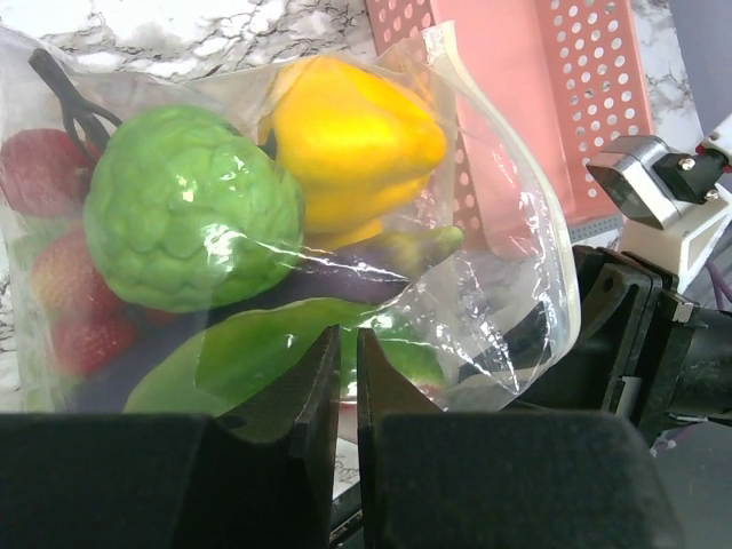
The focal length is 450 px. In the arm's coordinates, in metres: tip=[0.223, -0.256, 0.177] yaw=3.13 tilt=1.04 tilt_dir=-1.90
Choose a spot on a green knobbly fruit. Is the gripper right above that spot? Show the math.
Green knobbly fruit: pixel (195, 217)
Where the gripper would land: (242, 328)
Offset right in the image ≈ -0.048 m
Offset up in the image ≈ 0.035 m
Image right, in the arm's axes = (cos(yaw), sin(yaw)) = (cos(3.13), sin(3.13)) = (-1.000, 0.012)
Image up, in the arm's axes = (-sin(yaw), cos(yaw)) = (-0.012, -1.000)
Move = offset right × image right + offset up × image up = -0.048 × (-1.000, 0.012) + 0.035 × (-0.012, -1.000) = (0.048, -0.036) m
Target = tip + move = (0.223, -0.256) + (0.048, -0.036) = (0.271, -0.292) m
Distance to move = √(0.048² + (-0.036)²) = 0.060 m
Lined up (within 0.02 m)? 0.060 ≥ 0.02, so no
